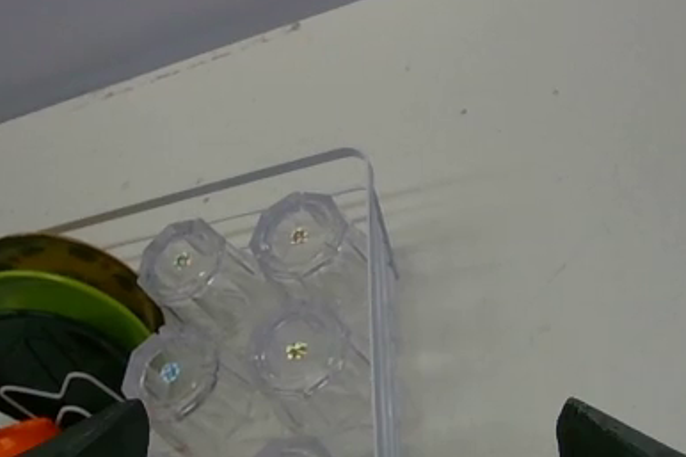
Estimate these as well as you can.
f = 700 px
**In which direction and by how much should the end effector translate sideways to align with the green plate at (9, 290), in inches? Roughly is fine.**
Left by 9 inches

**What direction, left or right, puts the gripper in line with the black plate at (2, 349)?**
Left

**Question for the scene: gripper goes 20 inches ahead in its facing direction — is the black plate at (2, 349) still beyond it?**
Nope

**What is the forward (approach-axis) distance from the jaw tips to the green plate at (9, 290), in inches? Roughly is fine.**
Approx. 9 inches

